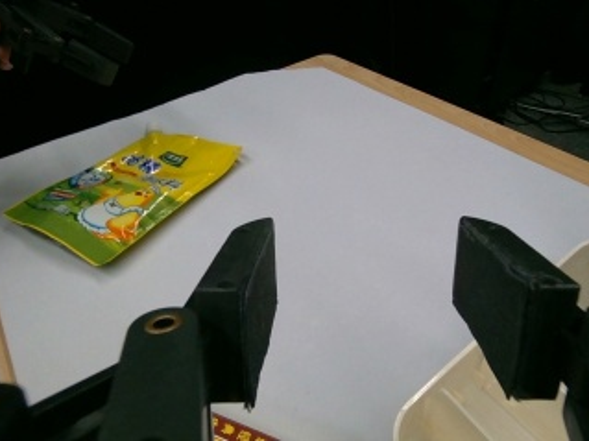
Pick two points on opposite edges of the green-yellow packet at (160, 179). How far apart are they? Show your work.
Real size ~ 20.0 cm
Opposite edges: (54, 237), (226, 144)
Apparent size = sqrt((226 - 54)**2 + (237 - 144)**2) = 196 px
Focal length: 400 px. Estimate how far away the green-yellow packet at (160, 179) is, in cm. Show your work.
Distance = focal length * real size / apparent size = 400 * 20.0 / 196 = 40.8 cm
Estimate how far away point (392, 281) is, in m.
0.34
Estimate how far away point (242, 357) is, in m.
0.07
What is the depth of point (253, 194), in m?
0.43
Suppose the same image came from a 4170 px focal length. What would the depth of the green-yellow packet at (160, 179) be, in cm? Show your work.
Distance = focal length * real size / apparent size = 4170 * 20.0 / 196 = 425.5 cm
